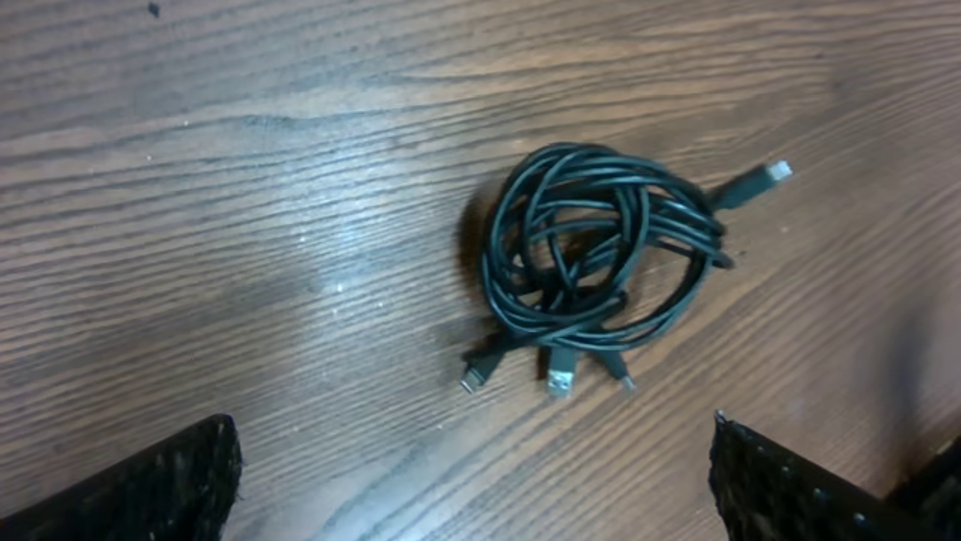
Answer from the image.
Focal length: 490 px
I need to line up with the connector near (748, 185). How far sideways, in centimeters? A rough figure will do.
13 to the right
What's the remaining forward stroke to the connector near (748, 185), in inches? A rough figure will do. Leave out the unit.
6
